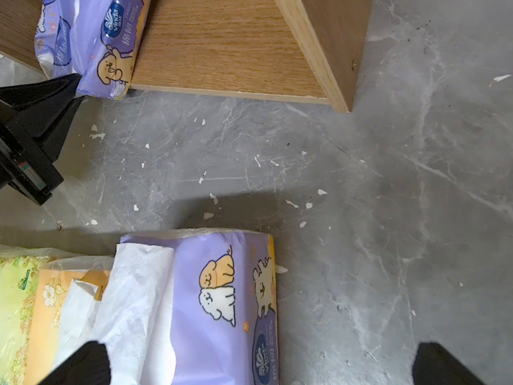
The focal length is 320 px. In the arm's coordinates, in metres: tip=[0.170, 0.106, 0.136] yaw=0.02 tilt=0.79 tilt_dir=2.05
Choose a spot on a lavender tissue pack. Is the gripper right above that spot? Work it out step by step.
Lavender tissue pack: at (95, 10)
Where the gripper would land: (340, 302)
Offset right in the image ≈ -0.180 m
Offset up in the image ≈ 0.214 m
Image right, in the arm's axes = (cos(yaw), sin(yaw)) = (cos(0.02), sin(0.02)) = (1.000, 0.020)
Image up, in the arm's axes = (-sin(yaw), cos(yaw)) = (-0.020, 1.000)
Move = offset right × image right + offset up × image up = -0.180 × (1.000, 0.020) + 0.214 × (-0.020, 1.000) = (-0.184, 0.210) m
New position = tip + move = (0.170, 0.106) + (-0.184, 0.210) = (-0.014, 0.316) m
Length of the move = √((-0.184)² + 0.210²) = 0.279 m
Lined up (within 0.02 m)? 0.279 ≥ 0.02, so no
